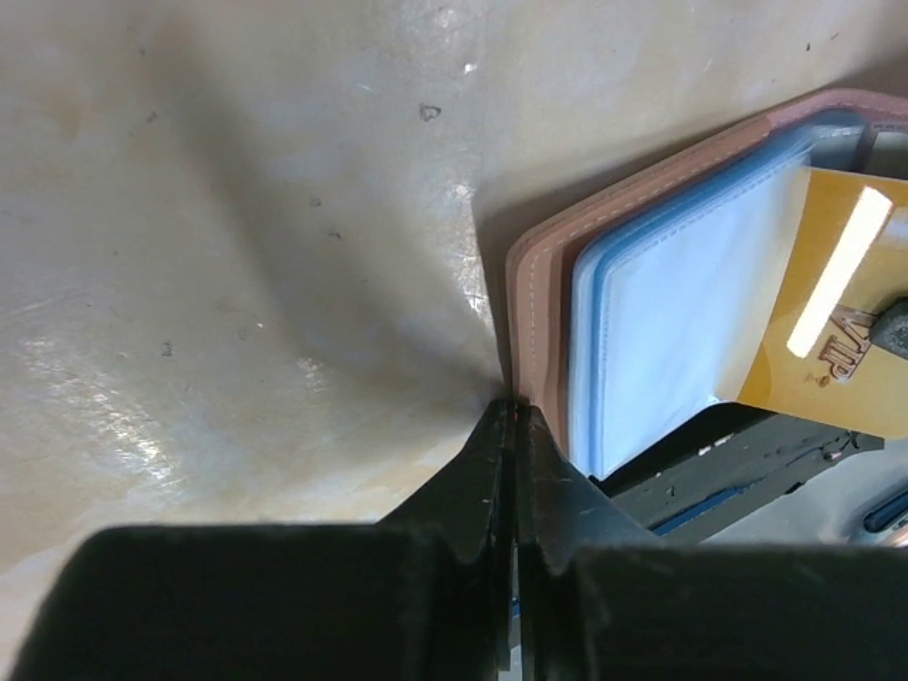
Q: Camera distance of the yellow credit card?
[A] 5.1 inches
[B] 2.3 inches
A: A
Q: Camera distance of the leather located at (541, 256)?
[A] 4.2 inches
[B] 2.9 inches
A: A
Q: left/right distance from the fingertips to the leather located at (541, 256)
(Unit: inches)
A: right by 0.2 inches
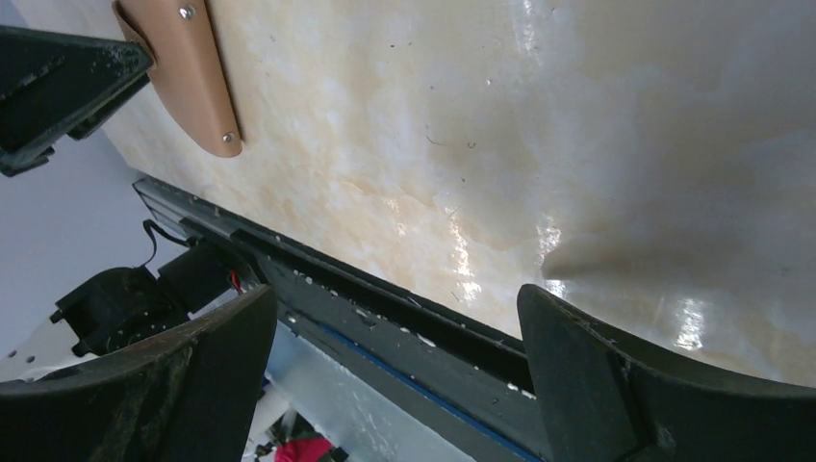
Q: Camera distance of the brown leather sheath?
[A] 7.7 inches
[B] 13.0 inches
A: A
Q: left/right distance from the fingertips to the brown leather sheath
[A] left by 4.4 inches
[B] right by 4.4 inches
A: A
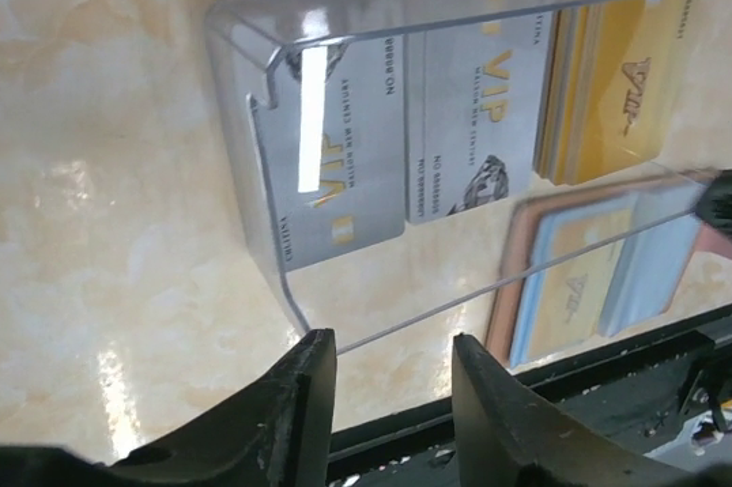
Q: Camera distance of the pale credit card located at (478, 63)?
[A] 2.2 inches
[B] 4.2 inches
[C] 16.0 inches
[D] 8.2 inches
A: D
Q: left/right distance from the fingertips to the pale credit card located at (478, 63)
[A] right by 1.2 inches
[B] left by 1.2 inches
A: A
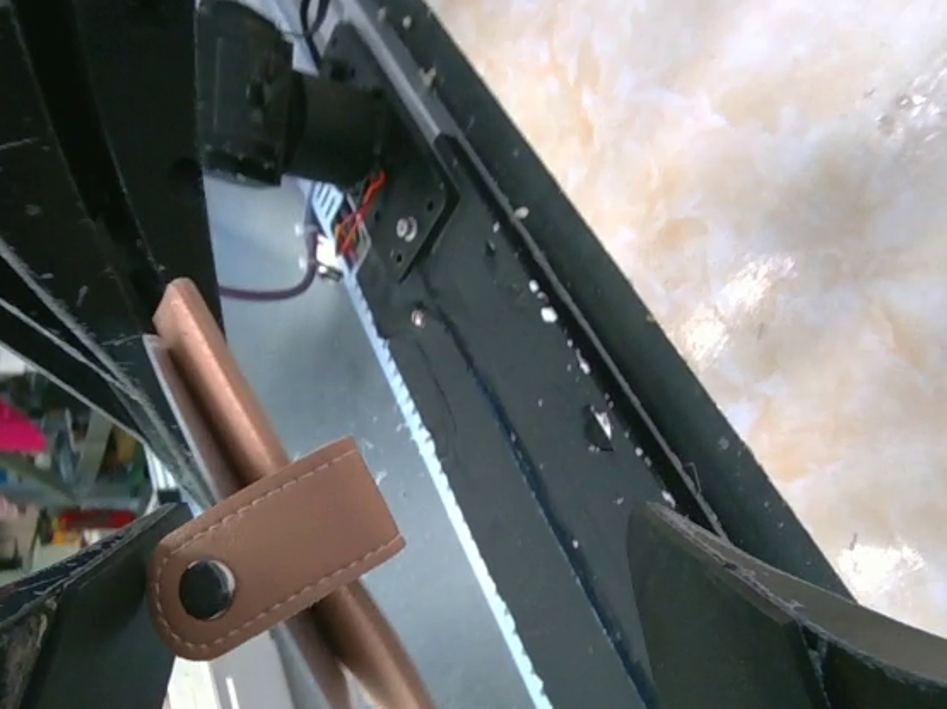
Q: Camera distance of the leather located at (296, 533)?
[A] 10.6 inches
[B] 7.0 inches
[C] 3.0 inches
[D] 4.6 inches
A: D
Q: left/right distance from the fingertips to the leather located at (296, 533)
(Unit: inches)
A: left by 0.7 inches
